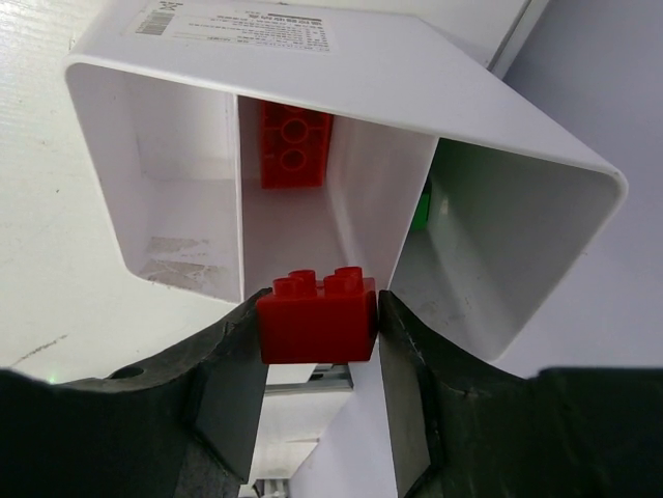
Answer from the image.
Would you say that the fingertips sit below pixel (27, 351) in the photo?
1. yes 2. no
2. no
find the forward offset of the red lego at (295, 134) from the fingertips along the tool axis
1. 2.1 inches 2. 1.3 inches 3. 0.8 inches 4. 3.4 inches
4. 3.4 inches
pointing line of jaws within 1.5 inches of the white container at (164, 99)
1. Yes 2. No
2. No
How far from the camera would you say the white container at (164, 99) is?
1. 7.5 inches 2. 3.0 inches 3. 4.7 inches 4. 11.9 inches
1. 7.5 inches
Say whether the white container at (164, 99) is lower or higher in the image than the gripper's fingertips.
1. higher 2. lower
1. higher
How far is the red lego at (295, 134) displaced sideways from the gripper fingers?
Left by 0.7 inches.
